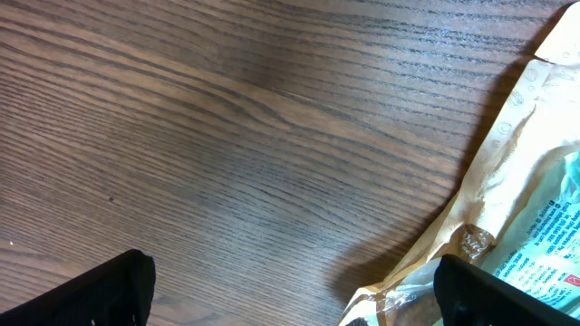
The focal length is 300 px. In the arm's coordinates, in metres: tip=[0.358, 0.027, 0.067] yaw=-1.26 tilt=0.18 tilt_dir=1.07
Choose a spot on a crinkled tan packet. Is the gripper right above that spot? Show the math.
Crinkled tan packet: pixel (535, 132)
Spot straight below the gripper: (306, 182)
Gap right in the picture ≈ 0.107 m
Gap up in the picture ≈ 0.034 m
Picture right, in the arm's axes = (cos(yaw), sin(yaw)) = (cos(-1.26), sin(-1.26)) = (0.306, -0.952)
Picture up, in the arm's axes = (-sin(yaw), cos(yaw)) = (0.952, 0.306)
Move = gap right × picture right + gap up × picture up = 0.107 × (0.306, -0.952) + 0.034 × (0.952, 0.306) = (0.065, -0.091) m
Target = tip + move = (0.358, 0.027) + (0.065, -0.091) = (0.423, -0.064) m
Length of the move = √(0.065² + (-0.091)²) = 0.112 m
Lined up (within 0.02 m)? 0.112 ≥ 0.02, so no
